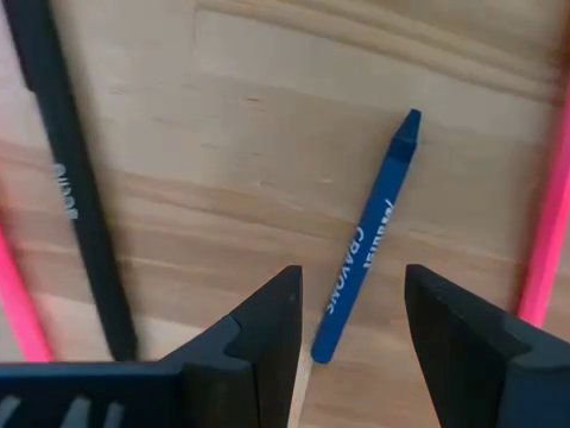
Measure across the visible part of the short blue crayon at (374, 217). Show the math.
Real size ≈ 9.1 cm
Opposite edges: (319, 363), (416, 110)
Apparent size = √((416 - 319)² + (363 - 110)²) = 271 px
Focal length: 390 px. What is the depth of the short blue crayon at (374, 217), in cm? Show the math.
Distance from the camera = focal length × real size / apparent size = 390 × 9.1 / 271 = 13.1 cm
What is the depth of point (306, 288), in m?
0.13
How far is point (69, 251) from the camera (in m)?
0.13
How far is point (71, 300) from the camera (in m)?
0.14
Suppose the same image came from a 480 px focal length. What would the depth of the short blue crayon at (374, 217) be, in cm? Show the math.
Distance from the camera = focal length × real size / apparent size = 480 × 9.1 / 271 = 16.1 cm
